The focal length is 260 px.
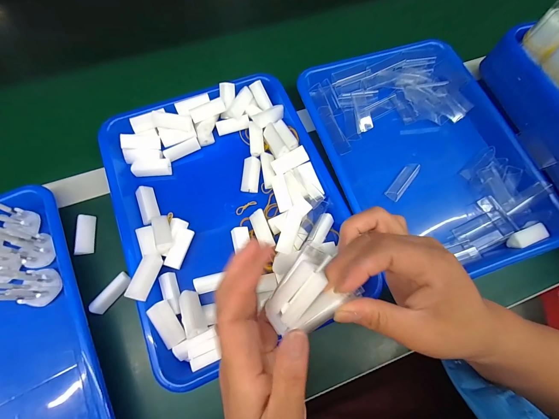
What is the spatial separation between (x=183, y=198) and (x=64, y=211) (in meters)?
0.13

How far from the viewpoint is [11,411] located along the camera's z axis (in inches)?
10.19

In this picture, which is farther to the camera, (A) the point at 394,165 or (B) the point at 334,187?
(A) the point at 394,165

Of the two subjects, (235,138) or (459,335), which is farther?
(235,138)

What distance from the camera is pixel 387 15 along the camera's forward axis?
1352 mm

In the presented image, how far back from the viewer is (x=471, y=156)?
1.214 ft

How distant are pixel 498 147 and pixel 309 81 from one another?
0.903ft

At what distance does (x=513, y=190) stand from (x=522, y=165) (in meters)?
0.03

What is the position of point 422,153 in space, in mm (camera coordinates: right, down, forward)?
(201, -78, 371)

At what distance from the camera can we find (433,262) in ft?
0.52

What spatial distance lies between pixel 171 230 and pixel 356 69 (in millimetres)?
348

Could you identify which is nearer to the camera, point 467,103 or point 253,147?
point 253,147

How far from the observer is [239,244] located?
305 mm

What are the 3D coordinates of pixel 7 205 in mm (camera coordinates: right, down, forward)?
(-300, -4, 292)

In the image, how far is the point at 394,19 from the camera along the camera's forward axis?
1.31 m

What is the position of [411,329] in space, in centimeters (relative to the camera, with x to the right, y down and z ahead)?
(8.3, 7.6, 16.7)

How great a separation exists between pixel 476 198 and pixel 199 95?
0.39m

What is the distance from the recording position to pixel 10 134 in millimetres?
1118

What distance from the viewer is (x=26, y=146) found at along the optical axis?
1159 mm

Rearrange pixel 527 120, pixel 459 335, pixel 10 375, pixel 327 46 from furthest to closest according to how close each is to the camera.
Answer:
pixel 327 46
pixel 527 120
pixel 10 375
pixel 459 335

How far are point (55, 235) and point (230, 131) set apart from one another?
9.28 inches

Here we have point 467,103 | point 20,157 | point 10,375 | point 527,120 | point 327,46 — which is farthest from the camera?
point 327,46

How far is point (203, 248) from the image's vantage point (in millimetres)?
312
